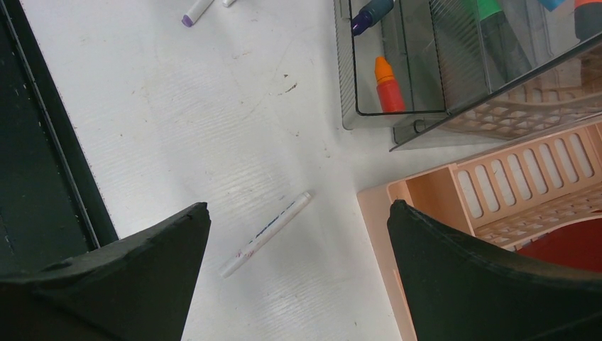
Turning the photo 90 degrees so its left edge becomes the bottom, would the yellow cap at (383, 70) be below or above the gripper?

Above.

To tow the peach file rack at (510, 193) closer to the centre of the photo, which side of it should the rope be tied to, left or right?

Left.

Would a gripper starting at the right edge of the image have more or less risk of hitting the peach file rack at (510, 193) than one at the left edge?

More.

